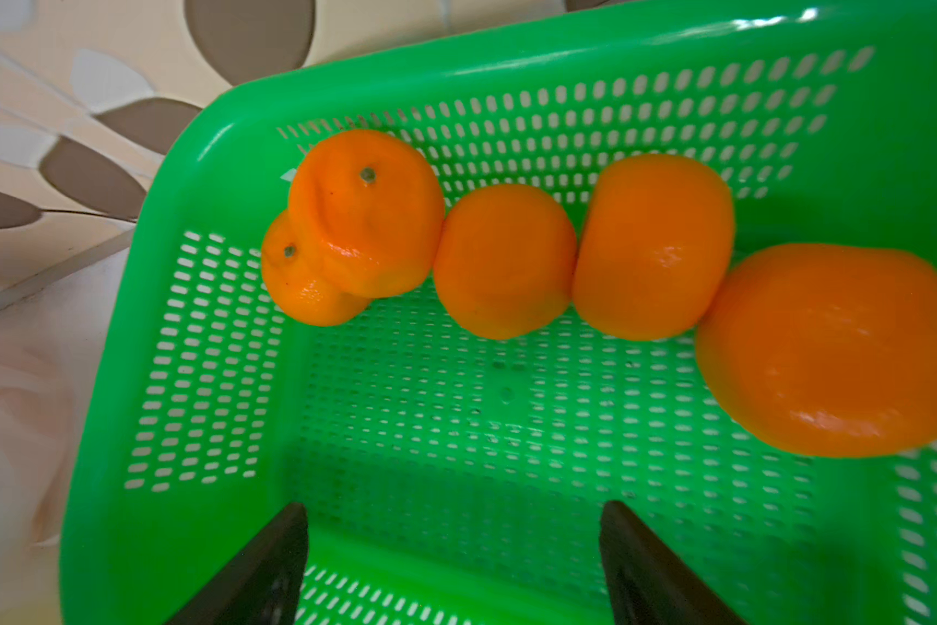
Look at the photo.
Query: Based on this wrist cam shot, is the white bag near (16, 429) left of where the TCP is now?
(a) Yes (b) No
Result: a
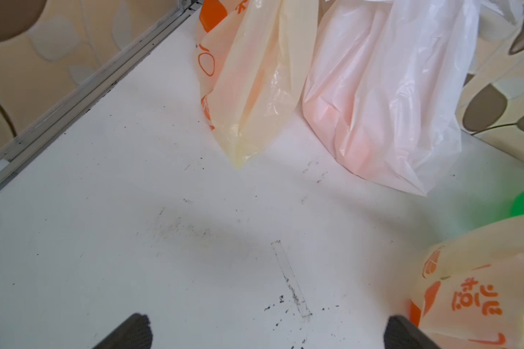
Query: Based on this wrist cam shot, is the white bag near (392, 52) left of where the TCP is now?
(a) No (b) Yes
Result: a
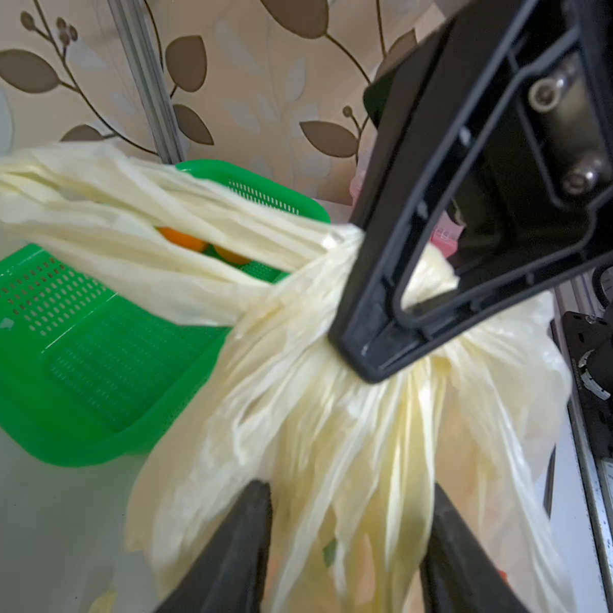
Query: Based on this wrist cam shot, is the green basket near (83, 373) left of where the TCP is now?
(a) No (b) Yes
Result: b
